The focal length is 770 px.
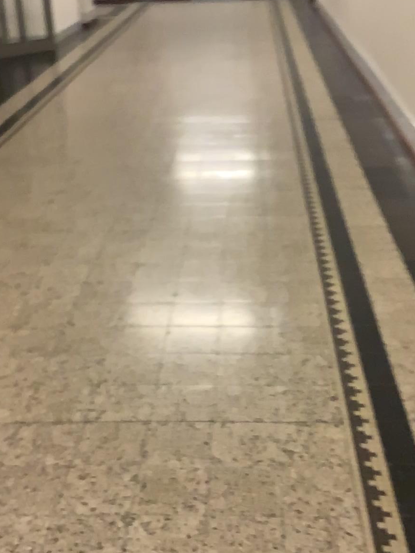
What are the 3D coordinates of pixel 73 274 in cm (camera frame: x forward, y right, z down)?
(337, -58, -1)

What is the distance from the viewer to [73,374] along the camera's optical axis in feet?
8.65

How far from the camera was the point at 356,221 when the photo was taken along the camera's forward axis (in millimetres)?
3837

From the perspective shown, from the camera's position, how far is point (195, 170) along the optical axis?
463 cm

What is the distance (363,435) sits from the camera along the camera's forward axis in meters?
2.28

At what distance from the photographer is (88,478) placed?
7.06 feet

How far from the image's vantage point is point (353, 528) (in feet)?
6.41

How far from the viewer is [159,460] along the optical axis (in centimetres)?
221

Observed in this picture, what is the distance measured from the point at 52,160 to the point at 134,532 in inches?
133

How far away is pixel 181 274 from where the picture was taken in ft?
10.9

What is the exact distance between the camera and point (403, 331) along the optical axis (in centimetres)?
283

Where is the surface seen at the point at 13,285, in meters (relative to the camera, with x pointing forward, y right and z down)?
(3.29, -0.83, 0.04)

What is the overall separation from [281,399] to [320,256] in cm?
115

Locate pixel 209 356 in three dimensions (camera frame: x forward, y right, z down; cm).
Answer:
(271, 1, 28)
